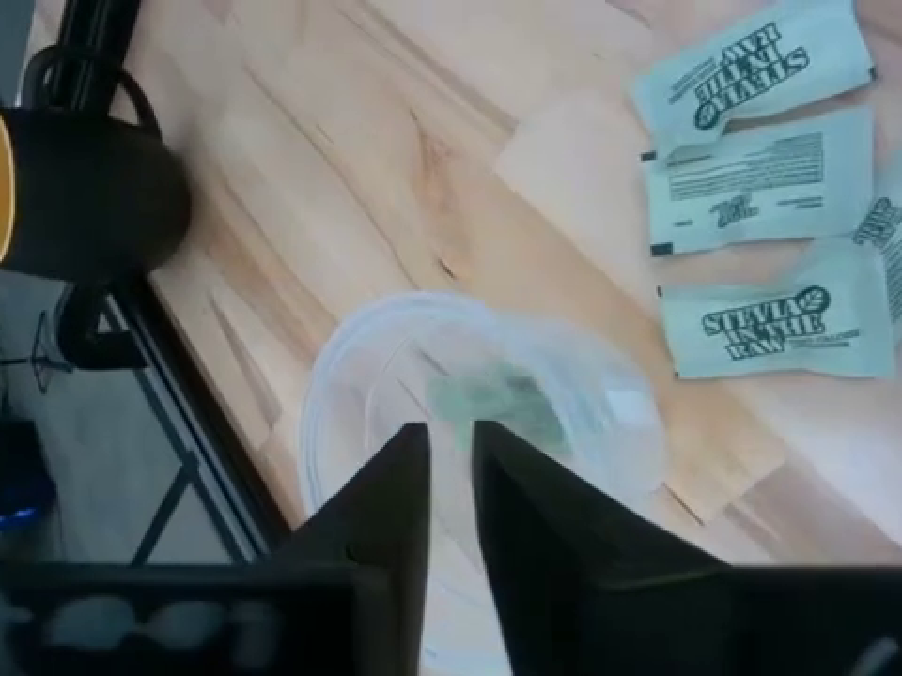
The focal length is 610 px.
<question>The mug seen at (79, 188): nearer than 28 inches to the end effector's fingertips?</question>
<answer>yes</answer>
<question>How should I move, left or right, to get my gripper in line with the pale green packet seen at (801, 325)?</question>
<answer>Hmm, right.</answer>
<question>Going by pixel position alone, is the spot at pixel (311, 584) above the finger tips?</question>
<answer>No.</answer>
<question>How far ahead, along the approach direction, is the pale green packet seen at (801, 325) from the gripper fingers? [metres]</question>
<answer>0.074 metres.</answer>
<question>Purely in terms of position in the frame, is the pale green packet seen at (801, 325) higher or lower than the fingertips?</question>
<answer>In the frame, the pale green packet seen at (801, 325) appears higher than the fingertips.</answer>
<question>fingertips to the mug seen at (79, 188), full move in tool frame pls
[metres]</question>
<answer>Move the gripper 0.186 metres left, 0.023 metres up and 0.244 metres forward.</answer>
